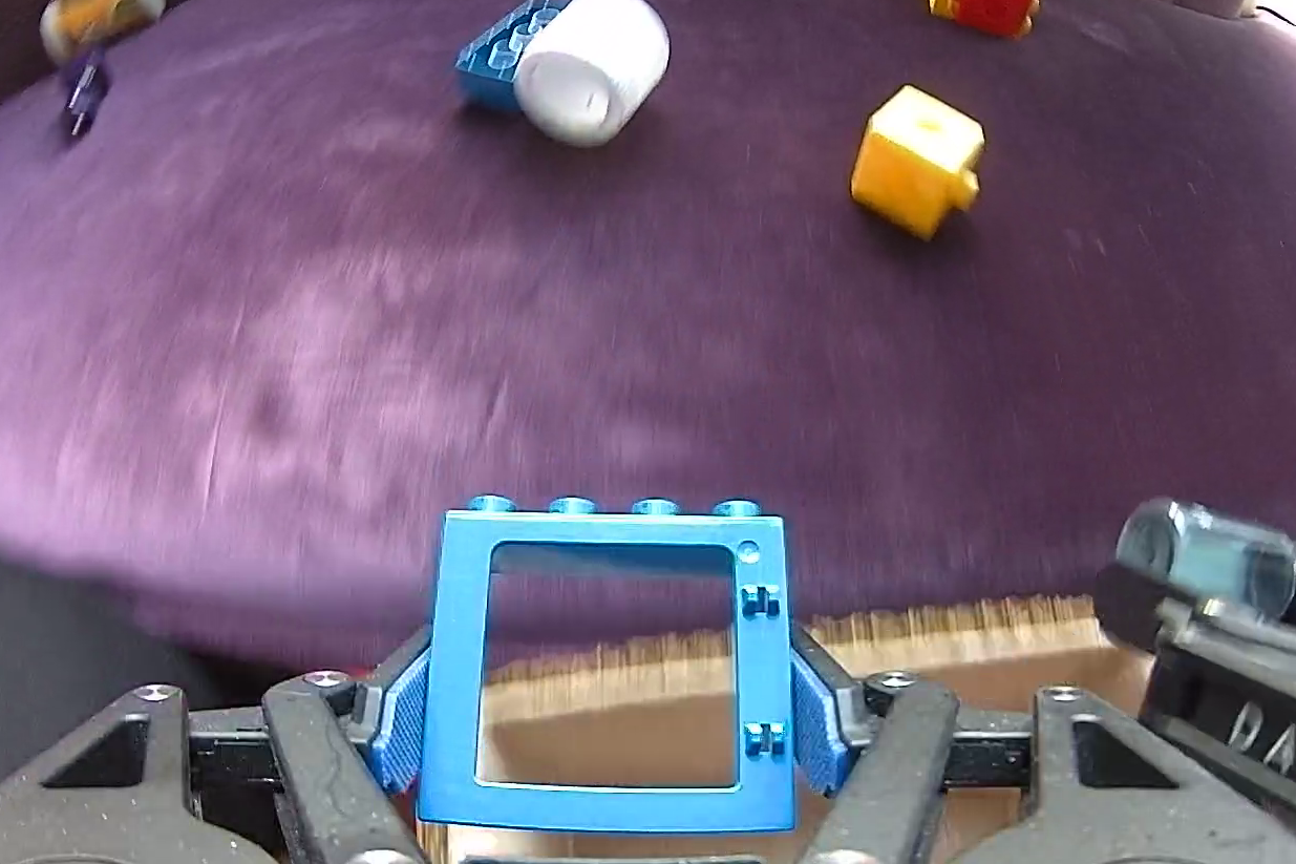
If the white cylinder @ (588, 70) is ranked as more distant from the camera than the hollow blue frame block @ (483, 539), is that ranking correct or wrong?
correct

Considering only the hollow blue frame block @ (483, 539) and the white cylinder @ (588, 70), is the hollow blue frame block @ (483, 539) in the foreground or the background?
the foreground

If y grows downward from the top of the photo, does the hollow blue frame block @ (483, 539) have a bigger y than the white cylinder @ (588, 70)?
yes

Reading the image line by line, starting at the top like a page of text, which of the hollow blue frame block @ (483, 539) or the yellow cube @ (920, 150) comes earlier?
the yellow cube

